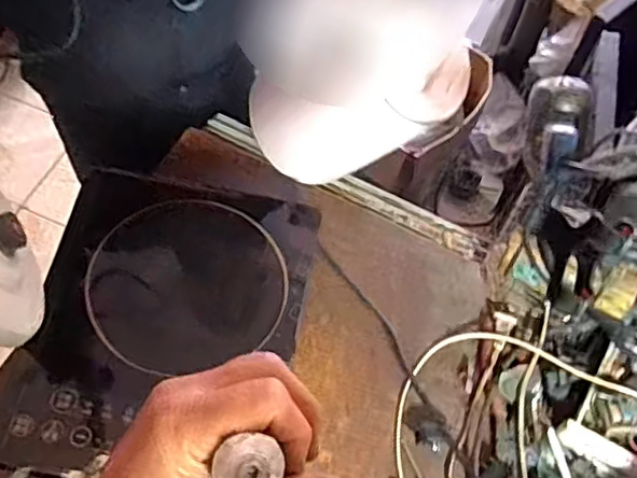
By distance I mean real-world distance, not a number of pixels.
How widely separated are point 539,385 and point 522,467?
0.10 meters

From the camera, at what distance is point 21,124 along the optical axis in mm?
1951

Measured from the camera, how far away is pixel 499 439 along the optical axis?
0.69 meters

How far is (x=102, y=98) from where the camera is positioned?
894 millimetres

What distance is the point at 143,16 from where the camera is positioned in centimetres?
86.8

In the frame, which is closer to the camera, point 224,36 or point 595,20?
point 224,36

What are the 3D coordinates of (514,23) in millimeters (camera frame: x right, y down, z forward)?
(543, -579, 1911)

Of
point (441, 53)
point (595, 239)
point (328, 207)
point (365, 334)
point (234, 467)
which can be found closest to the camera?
point (234, 467)

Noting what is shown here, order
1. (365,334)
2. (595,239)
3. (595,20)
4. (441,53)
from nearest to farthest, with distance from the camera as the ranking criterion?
1. (595,239)
2. (441,53)
3. (365,334)
4. (595,20)

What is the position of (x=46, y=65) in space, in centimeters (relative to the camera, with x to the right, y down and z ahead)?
(-33.2, -20.6, 85.1)

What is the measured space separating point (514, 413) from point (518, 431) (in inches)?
0.78

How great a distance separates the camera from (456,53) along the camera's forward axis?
68.5 cm

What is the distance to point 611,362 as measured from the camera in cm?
72.3

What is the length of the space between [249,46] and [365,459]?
0.56 metres

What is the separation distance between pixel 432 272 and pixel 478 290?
59 millimetres

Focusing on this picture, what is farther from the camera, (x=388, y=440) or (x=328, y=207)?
(x=328, y=207)

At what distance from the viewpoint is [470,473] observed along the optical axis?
668mm

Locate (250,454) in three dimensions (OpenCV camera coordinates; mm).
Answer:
(-28, 92, 268)

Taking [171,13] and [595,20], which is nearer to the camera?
[171,13]

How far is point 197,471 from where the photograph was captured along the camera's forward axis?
0.28 metres

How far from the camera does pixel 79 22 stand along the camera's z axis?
0.84m

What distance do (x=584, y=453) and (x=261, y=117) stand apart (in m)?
0.53

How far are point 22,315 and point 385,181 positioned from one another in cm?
109.7
